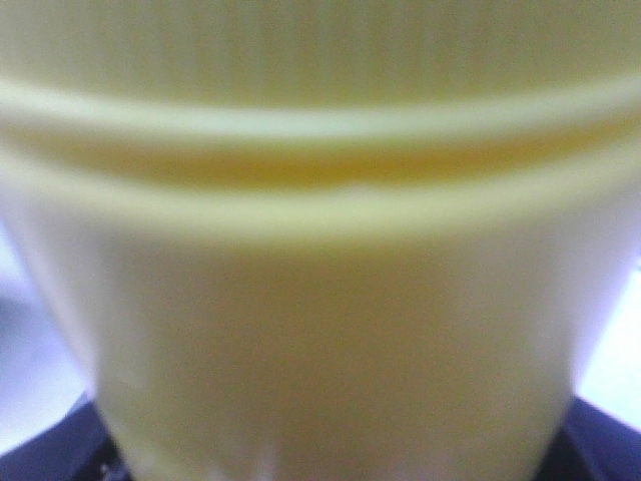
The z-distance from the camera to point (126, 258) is 291 millimeters.
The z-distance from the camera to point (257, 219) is 309 millimeters.
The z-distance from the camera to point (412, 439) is 89 millimeters.
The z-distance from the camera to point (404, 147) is 355 millimeters.
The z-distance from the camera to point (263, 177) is 341 millimeters.
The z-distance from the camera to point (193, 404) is 81 millimeters.
